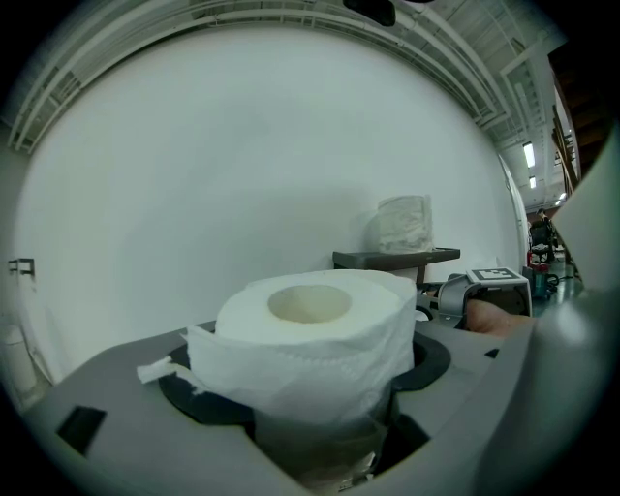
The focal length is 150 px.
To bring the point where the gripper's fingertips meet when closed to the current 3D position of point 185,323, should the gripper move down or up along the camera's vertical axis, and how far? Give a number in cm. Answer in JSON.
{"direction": "down", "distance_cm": 9.3}

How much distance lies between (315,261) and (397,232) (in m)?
0.153

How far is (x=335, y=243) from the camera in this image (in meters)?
0.276

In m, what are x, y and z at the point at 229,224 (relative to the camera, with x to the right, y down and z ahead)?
(-0.142, -0.037, 0.235)

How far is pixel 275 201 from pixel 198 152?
0.669 feet

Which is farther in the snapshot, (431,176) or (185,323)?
(431,176)

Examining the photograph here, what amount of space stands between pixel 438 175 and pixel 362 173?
35.2cm

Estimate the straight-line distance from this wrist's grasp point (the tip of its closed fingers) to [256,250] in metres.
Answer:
0.173

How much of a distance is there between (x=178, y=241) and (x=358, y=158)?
417 millimetres

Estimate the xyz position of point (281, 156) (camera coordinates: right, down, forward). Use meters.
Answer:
(-0.057, -0.178, 0.263)

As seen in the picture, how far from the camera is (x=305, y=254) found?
26.2 centimetres

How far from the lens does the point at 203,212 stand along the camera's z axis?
227mm

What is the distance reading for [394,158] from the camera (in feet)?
1.093

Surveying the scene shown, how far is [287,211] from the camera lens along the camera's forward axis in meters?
0.259

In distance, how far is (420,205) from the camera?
0.206 meters

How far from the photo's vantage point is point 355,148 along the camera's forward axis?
304 mm

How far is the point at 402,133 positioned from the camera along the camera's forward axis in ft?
1.183

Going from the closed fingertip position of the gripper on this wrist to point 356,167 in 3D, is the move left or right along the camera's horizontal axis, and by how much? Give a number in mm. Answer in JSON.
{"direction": "right", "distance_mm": 96}

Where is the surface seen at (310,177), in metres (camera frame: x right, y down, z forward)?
(0.001, -0.134, 0.273)

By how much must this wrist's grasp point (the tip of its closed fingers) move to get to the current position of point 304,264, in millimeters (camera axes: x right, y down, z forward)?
(-18, -18, 150)

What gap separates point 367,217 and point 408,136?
0.379m

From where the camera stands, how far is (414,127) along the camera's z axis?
38.9 centimetres

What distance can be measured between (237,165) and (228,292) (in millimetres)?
236

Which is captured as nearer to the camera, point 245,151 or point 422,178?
point 245,151

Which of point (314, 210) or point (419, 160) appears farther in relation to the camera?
point (419, 160)
